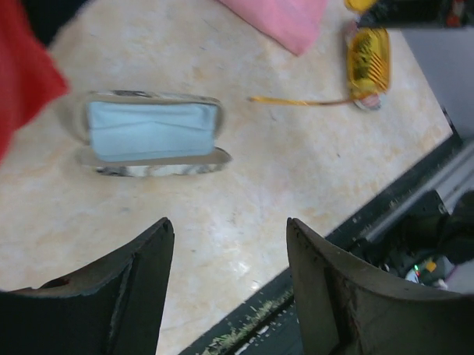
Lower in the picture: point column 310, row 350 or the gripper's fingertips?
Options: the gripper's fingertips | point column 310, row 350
point column 310, row 350
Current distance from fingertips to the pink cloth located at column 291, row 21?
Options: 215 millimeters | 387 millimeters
387 millimeters
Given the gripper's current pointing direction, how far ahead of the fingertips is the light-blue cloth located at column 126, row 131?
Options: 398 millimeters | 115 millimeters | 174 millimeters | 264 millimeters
174 millimeters
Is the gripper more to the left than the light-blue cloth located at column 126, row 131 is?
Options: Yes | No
No
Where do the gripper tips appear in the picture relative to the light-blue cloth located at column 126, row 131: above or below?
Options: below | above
below
